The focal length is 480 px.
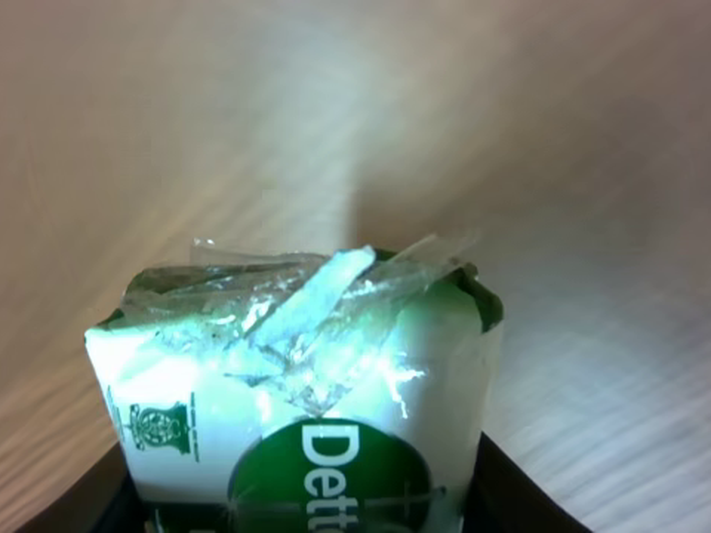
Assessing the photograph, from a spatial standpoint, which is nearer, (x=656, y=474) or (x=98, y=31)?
(x=98, y=31)

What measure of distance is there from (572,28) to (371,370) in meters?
0.144

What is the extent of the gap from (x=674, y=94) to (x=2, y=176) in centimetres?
25.2

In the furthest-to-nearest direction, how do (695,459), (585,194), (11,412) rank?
(11,412)
(695,459)
(585,194)

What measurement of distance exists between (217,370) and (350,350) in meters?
0.017

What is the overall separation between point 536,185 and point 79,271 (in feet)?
0.613

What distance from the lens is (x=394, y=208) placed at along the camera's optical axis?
0.578ft

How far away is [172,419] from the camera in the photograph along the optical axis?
0.060 meters

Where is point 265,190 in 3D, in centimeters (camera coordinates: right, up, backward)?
(-3.4, 2.9, -18.0)

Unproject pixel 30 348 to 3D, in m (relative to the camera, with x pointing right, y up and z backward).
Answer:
(-0.156, -0.040, -0.214)

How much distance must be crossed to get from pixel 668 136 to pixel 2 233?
0.260 meters

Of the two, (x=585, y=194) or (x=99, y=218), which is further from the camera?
(x=99, y=218)

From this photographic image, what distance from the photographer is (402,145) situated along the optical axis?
0.170 metres

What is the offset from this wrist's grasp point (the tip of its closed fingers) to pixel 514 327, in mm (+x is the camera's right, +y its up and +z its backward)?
(68, 12, -89)

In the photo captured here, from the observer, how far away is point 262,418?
6.0cm

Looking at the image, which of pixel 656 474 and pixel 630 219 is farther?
pixel 656 474

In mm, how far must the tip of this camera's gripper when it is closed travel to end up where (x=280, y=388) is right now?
40

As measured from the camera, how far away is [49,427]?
22.6 cm

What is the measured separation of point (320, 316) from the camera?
2.44 inches

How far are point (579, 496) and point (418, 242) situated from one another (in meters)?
0.121

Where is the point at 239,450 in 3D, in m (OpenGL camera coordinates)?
(-0.015, -0.024, -0.061)

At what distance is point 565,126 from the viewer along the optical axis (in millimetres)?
163

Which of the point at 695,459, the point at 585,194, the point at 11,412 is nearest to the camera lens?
the point at 585,194

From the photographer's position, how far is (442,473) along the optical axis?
2.56 inches

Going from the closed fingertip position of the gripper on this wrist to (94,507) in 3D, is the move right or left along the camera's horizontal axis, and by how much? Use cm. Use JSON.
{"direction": "left", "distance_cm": 2.2}

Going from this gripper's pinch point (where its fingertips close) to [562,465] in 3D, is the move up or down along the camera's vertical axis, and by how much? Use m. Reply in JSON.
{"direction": "down", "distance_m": 0.043}

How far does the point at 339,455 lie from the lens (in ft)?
0.204
